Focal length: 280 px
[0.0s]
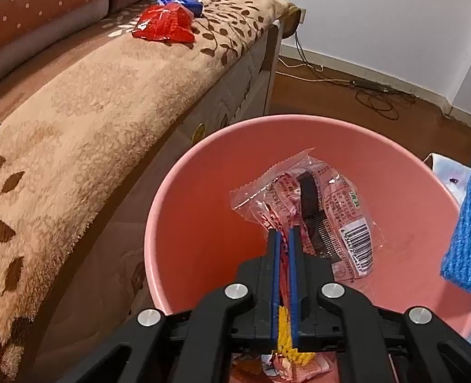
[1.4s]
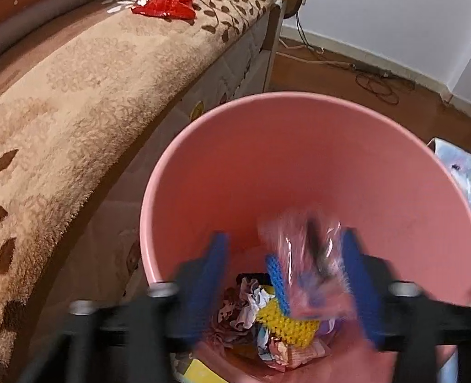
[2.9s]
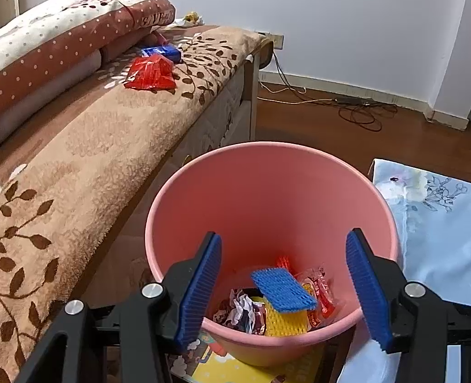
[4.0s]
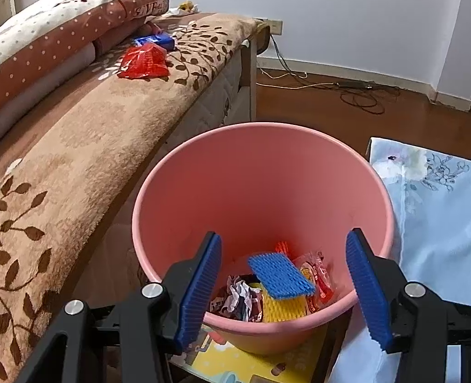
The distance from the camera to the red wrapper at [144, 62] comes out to 44.9 cm.
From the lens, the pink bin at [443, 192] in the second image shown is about 17.8 cm away.
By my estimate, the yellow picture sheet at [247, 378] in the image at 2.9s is 33.6 cm from the camera.
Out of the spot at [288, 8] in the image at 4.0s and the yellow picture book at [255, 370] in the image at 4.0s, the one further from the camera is the spot at [288, 8] in the image at 4.0s.
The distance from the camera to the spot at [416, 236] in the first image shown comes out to 20.7 cm.
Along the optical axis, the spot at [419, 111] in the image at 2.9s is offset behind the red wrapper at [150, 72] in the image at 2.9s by 102.2 cm.
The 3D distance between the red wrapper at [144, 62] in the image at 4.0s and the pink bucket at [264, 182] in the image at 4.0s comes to 31.5 cm.
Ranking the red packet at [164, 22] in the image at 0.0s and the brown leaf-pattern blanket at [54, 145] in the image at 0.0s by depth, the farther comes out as the red packet.
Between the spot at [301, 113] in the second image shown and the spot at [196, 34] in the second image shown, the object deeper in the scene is the spot at [196, 34] in the second image shown.
